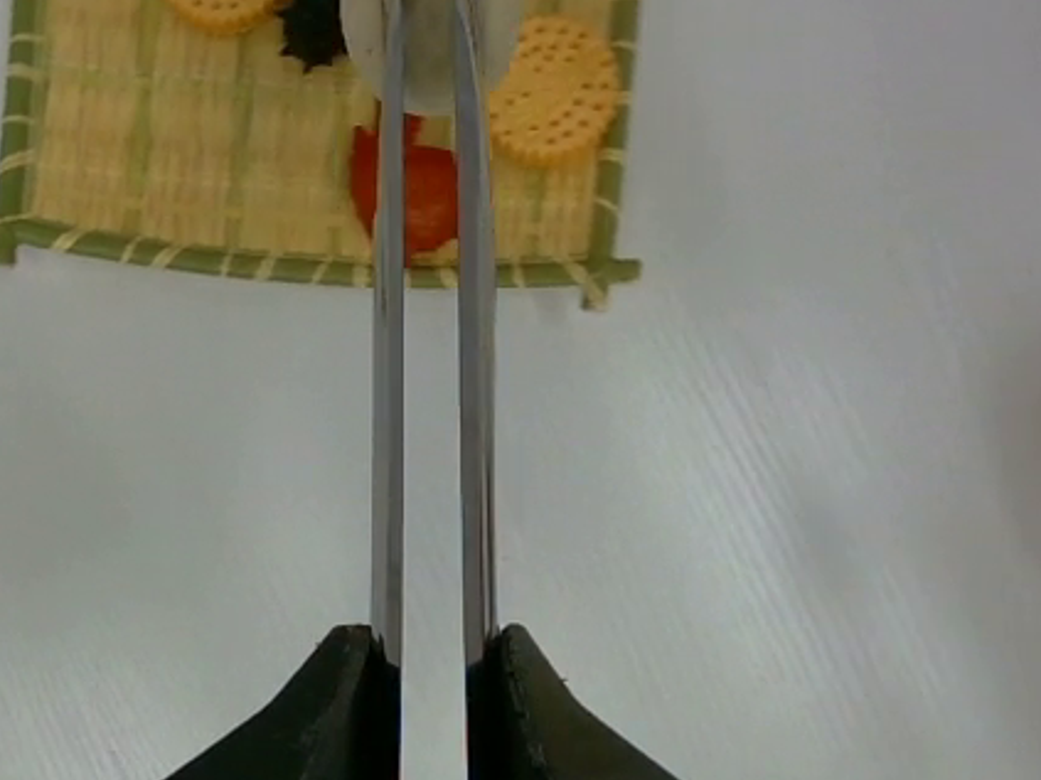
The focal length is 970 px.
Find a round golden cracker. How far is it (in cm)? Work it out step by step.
Location: (554, 99)
Edge pixels: (526, 162), (588, 28)
Size in pixels = sqrt((588 - 526)**2 + (162 - 28)**2) = 148 px
Actual size ~ 4.8 cm
Depth = focal length * actual size / size in pixels = 970 * 4.8 / 148 = 31.5 cm
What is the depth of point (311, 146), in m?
0.330
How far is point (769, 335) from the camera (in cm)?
33.8
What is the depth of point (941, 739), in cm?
34.9
